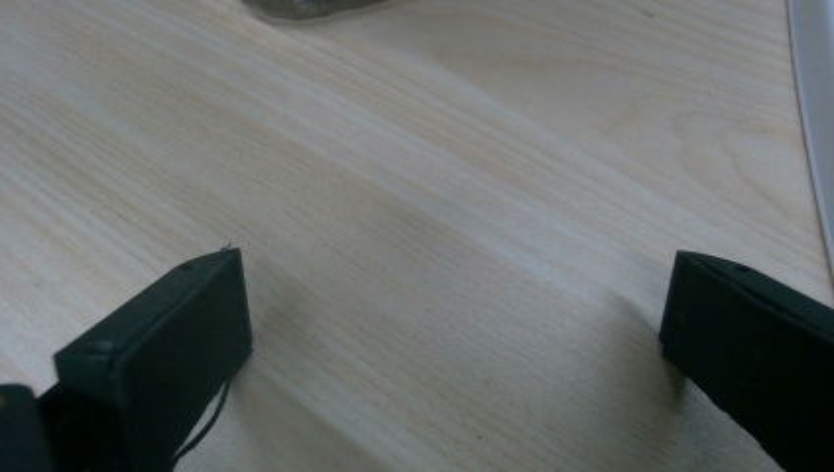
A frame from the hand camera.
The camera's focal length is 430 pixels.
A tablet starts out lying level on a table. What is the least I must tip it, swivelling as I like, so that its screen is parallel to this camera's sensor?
27 degrees
